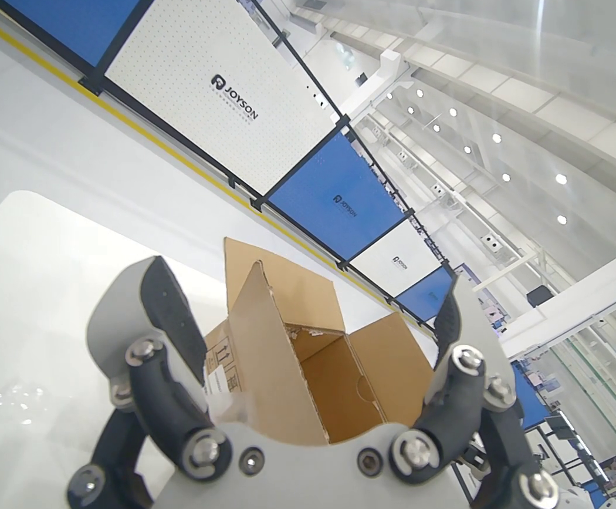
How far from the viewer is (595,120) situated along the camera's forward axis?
4861mm

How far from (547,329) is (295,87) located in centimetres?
673.6

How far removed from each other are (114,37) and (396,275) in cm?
399.5

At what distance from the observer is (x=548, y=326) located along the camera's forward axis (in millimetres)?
5539

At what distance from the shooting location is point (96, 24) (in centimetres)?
168.0

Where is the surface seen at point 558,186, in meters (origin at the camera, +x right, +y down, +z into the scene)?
(5.713, -1.554, 6.107)

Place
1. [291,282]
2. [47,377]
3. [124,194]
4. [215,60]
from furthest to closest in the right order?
[215,60] → [124,194] → [291,282] → [47,377]

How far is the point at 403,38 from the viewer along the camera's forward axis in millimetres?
7429

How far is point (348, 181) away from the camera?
290.9 centimetres

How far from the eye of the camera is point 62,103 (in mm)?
1578

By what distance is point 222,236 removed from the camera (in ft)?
6.697

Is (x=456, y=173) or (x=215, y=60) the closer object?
(x=215, y=60)

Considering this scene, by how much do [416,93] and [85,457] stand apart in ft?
32.075

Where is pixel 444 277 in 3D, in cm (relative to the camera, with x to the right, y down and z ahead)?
(227.3, 38.1, 459.3)

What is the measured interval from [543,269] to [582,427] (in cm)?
411.0

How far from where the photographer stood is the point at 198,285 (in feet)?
1.909

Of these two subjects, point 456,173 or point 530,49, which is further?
point 456,173

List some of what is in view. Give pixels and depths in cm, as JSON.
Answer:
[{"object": "box", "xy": [287, 353], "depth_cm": 29.7}]
